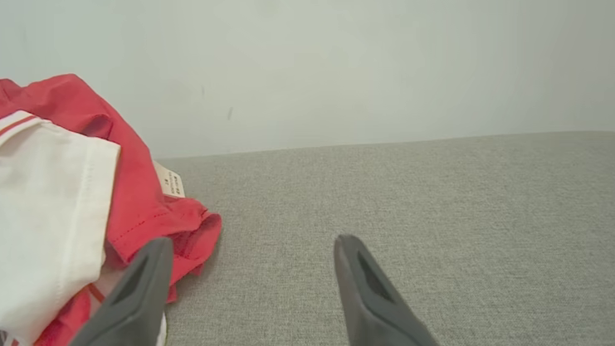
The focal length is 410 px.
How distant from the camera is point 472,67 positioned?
1.852ft

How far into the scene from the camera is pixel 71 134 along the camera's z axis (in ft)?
0.768

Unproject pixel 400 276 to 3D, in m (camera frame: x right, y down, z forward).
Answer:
(0.055, 0.061, 0.234)

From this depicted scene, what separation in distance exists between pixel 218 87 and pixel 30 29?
268 millimetres

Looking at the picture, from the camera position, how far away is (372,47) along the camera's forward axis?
0.557 meters

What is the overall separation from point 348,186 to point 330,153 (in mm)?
87

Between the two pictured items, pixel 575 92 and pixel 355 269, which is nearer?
pixel 355 269

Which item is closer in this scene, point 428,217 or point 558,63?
point 428,217

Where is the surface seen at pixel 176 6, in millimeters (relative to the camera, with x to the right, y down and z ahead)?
(-167, -211, 538)

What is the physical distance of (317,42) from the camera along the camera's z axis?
555 mm

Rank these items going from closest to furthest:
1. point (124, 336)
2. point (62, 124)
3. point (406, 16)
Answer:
1. point (124, 336)
2. point (62, 124)
3. point (406, 16)

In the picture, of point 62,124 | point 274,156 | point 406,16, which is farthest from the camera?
point 406,16

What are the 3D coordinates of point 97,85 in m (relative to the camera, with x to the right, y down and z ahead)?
(-0.299, -0.126, 0.575)

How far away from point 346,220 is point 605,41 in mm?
471

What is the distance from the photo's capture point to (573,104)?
0.580 meters

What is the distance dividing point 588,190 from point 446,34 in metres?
0.300

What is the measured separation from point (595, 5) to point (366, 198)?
429mm

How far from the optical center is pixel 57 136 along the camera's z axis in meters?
0.228

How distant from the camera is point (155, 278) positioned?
9.0 cm

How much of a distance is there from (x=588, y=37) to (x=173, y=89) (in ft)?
1.757

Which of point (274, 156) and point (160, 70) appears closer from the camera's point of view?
point (274, 156)

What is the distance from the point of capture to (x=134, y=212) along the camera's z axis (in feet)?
0.701

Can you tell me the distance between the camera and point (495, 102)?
58.1 cm
